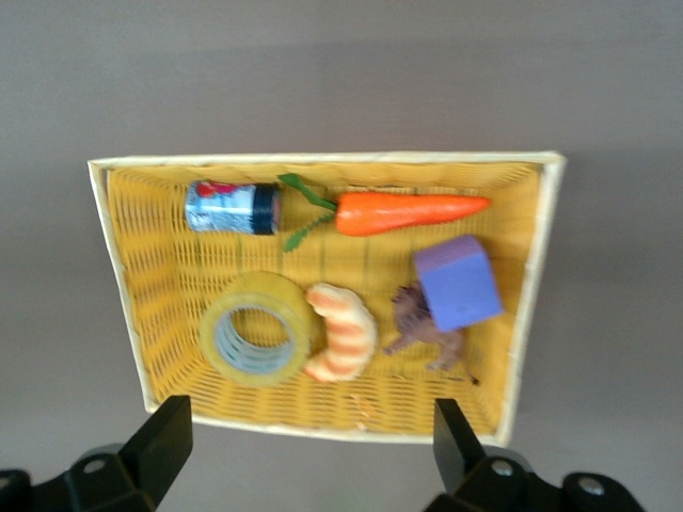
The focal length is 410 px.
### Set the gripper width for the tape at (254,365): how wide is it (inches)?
Close to 4.3in.

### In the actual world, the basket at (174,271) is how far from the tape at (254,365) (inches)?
approx 5.3in

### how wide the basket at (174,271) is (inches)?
Around 15.2in, I'd say.

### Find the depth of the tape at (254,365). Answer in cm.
About 44.0cm from the camera.

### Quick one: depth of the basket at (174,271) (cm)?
Around 45.0cm.

